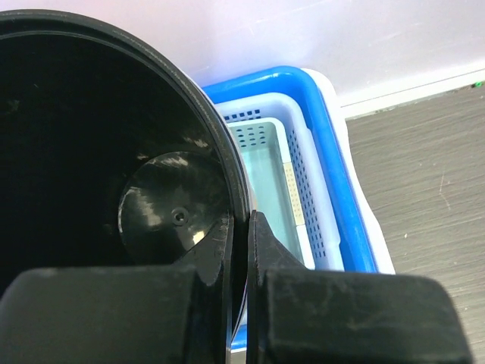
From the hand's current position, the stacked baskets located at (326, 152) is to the right.
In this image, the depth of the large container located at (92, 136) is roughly 21.2 centimetres.
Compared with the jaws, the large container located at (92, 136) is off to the left.
